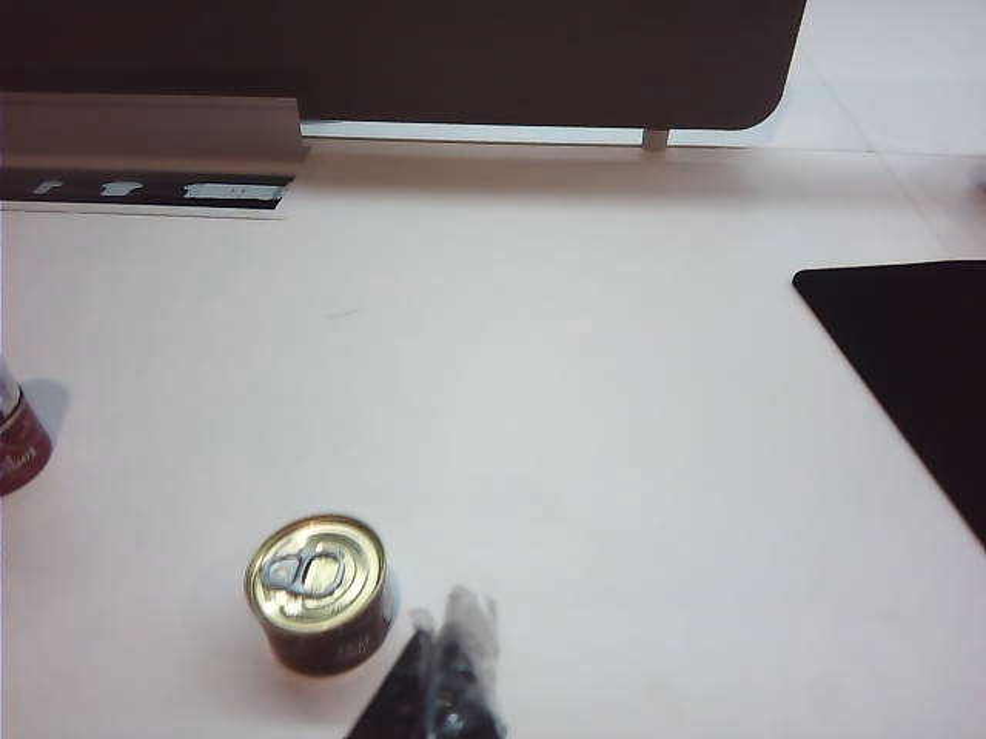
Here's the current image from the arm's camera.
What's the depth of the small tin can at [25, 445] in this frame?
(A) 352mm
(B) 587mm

(A)

